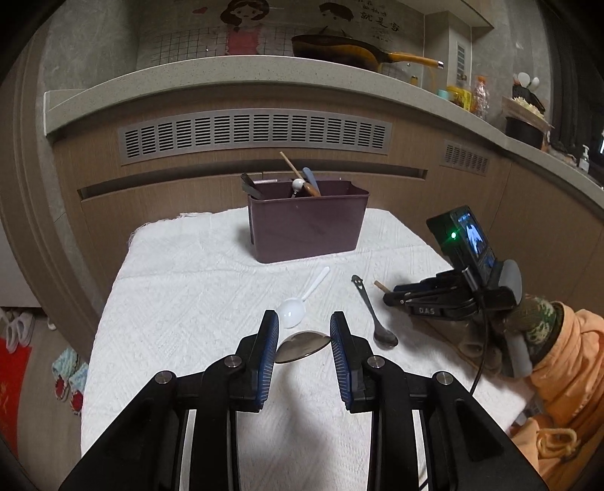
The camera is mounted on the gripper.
Seen from the camera, the surface at x=106, y=240 lies at a depth of 41.1 cm.
Measured in 3D, the distance from the surface at x=197, y=70 to the surface at x=190, y=107 is 7.6 cm.
In this photo, of the surface at x=224, y=227 and the surface at x=432, y=227, the more distant one is the surface at x=224, y=227.
The z-distance from the camera to the surface at x=197, y=70 is 27.6 cm.
The z-distance from the camera to the surface at x=190, y=282 is 30.5 cm.
Between the surface at x=371, y=142 and the surface at x=190, y=107, the lens is nearest to the surface at x=190, y=107.
A straight line from the surface at x=106, y=240 to the surface at x=224, y=227 would be 32.3 cm long.
